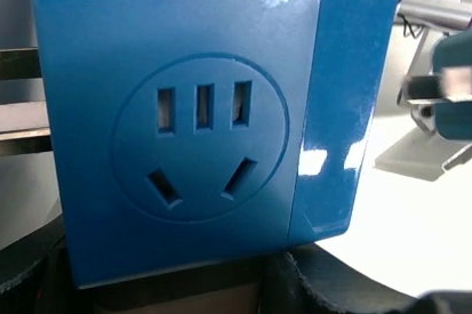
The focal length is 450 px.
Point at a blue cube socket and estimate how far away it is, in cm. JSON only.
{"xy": [210, 64], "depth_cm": 6.8}
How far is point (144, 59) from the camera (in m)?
0.065
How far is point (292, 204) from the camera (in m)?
0.086
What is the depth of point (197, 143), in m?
0.074
